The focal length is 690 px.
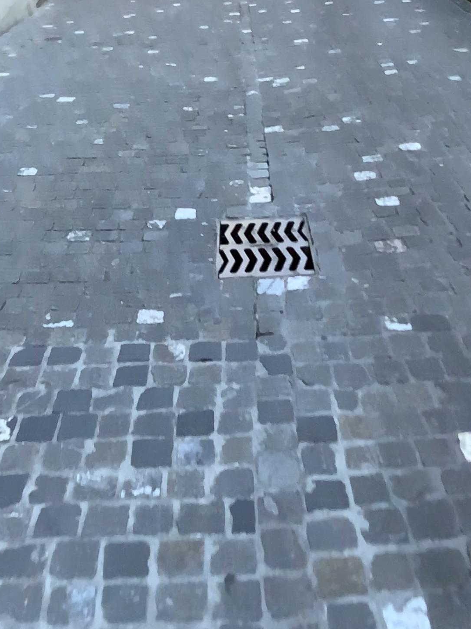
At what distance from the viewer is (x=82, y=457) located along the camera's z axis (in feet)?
5.74

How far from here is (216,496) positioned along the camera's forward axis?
5.35 ft

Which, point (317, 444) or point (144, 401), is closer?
point (317, 444)

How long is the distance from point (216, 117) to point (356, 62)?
141 centimetres

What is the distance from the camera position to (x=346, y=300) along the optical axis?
2324 millimetres

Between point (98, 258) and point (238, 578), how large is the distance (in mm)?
1539

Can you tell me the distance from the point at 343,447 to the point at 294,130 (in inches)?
98.4

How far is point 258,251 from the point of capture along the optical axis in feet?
8.77

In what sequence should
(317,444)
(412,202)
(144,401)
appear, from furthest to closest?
(412,202), (144,401), (317,444)

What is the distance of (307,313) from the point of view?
2.28 meters

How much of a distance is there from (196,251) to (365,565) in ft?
4.99

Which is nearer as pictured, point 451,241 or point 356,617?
point 356,617

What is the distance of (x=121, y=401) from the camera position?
6.36 ft

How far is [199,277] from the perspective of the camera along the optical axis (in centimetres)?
252

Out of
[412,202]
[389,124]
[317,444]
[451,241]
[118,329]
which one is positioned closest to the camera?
[317,444]

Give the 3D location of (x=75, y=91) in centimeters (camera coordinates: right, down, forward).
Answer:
(-110, -154, 472)

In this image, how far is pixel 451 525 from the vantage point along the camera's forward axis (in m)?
1.52

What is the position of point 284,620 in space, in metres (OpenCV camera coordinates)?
(0.10, 0.59, 1.36)

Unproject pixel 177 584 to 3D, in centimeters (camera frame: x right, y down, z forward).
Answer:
(-12, 55, 143)

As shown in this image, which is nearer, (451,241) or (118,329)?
(118,329)

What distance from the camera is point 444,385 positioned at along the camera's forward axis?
1.92m

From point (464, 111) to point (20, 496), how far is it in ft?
10.7

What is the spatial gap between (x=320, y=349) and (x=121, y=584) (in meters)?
0.94
